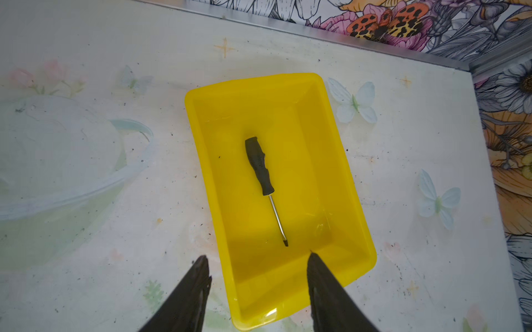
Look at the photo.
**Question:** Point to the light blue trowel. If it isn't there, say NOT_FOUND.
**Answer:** NOT_FOUND

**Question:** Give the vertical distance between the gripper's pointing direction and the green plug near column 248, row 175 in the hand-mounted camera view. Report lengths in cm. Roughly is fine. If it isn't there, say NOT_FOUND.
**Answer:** NOT_FOUND

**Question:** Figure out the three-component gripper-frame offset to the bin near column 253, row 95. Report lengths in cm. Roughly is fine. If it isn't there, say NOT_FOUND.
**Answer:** To get to the bin near column 253, row 95: 0cm left, 5cm up and 19cm forward.

